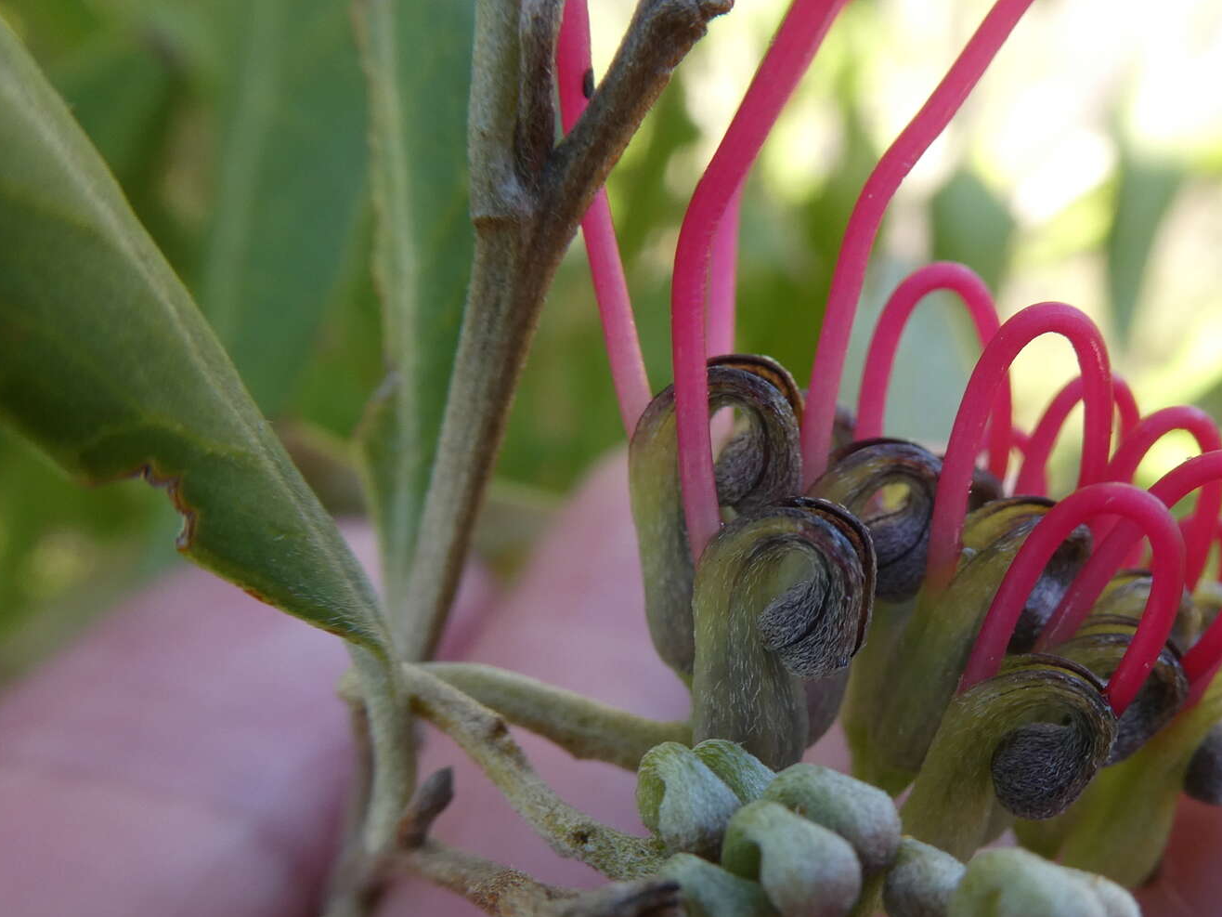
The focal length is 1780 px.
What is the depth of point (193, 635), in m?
0.100
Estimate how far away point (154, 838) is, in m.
0.089
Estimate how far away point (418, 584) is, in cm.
6.7
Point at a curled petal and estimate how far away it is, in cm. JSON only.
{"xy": [667, 491], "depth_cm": 5.8}
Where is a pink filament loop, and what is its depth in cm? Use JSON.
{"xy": [979, 404], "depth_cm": 5.8}
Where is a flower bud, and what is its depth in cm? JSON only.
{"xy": [1043, 916], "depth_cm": 4.7}
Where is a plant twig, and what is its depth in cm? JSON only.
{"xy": [551, 901], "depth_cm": 5.1}
